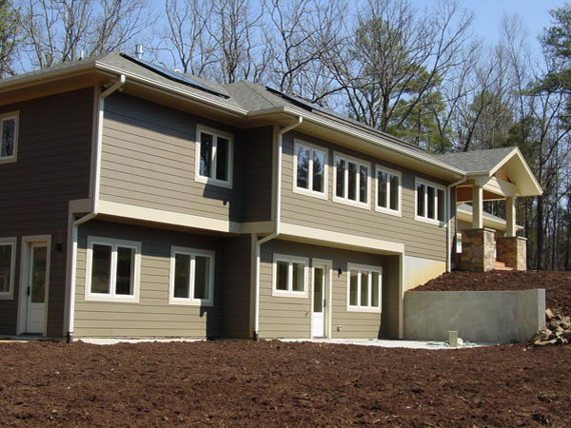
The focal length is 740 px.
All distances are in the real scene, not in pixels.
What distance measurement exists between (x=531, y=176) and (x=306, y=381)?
18.7m

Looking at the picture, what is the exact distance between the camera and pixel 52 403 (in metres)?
7.26

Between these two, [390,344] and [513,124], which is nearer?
[390,344]

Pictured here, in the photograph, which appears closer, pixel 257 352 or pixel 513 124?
pixel 257 352

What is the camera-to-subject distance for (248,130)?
16875 millimetres

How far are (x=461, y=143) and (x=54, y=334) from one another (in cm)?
3273

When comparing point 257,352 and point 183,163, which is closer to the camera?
point 257,352

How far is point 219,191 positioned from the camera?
53.1 ft

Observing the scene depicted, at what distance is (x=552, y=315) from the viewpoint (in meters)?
17.0

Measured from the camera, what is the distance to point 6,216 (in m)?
15.0

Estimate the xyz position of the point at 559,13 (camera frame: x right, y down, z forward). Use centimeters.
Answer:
(1423, -1042, 3825)

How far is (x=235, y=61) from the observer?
33969 mm

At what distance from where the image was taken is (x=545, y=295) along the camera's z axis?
1844 cm

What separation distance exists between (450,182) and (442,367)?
13.6 metres

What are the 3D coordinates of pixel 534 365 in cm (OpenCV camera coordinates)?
(353, 216, 1045)

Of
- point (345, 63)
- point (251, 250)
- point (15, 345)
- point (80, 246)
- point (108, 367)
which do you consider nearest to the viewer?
point (108, 367)

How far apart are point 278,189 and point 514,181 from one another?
12693mm

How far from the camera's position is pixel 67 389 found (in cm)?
794

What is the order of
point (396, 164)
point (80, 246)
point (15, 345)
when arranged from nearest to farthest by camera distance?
point (15, 345), point (80, 246), point (396, 164)

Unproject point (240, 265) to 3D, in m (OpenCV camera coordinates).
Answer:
(-1.01, 1.16, 16.47)

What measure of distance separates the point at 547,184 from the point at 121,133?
32175 millimetres

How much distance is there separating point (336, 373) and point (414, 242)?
12.0 metres

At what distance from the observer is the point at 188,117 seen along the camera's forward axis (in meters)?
15.7
